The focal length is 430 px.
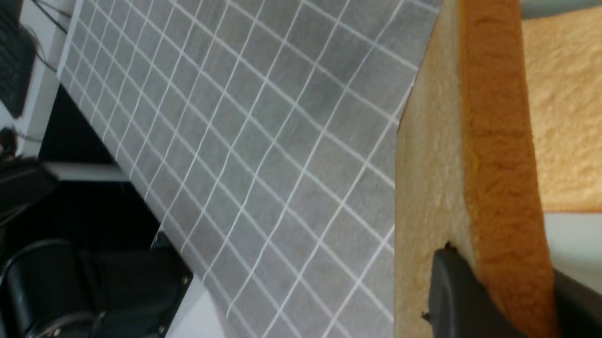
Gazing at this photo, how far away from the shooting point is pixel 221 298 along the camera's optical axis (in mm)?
472

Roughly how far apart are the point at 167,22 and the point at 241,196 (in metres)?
0.269

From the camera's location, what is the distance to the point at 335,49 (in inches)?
15.58

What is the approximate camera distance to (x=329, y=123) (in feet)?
1.291

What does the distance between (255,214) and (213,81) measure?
0.170 m

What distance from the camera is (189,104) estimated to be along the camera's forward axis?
20.63 inches

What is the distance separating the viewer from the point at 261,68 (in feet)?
1.483

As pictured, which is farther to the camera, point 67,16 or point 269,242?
point 67,16

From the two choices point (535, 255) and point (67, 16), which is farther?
point (67, 16)

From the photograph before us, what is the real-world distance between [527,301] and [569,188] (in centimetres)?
21.3

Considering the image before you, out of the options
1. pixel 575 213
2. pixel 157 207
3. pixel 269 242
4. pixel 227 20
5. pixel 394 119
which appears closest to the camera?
pixel 575 213

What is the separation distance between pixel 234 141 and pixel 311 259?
0.164 m

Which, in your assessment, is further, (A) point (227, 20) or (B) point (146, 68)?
(B) point (146, 68)

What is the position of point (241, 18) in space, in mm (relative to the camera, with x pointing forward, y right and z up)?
(474, -76, 176)

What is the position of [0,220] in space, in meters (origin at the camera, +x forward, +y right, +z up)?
(0.267, -0.193, -0.027)

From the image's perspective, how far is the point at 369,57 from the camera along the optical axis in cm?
37.3

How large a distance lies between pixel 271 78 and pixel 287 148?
7.8 centimetres

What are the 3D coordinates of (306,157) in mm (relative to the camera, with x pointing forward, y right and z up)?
(409, -3, 19)

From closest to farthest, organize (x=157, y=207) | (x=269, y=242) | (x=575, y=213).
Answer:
(x=575, y=213) → (x=269, y=242) → (x=157, y=207)

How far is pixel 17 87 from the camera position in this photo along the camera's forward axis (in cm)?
73.3

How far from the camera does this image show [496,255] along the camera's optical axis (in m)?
0.091

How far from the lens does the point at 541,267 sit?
8.9cm

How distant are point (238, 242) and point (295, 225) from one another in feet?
0.268
